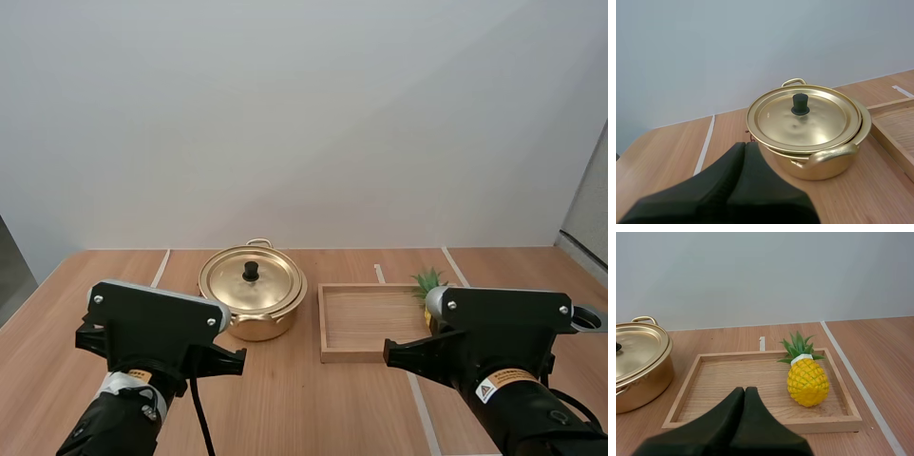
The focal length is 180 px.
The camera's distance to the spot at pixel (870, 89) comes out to 17.1 inches.
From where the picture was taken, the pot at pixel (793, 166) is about 9.4 inches away.
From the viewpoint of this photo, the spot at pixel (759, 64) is 17.1 inches away.
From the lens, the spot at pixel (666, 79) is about 17.2 inches away.
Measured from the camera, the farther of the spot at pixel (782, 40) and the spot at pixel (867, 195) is the spot at pixel (782, 40).
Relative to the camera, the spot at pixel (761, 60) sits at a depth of 16.9 inches.
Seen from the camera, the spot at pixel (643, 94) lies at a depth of 17.9 inches.
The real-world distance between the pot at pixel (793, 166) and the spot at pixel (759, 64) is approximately 10.8 inches.
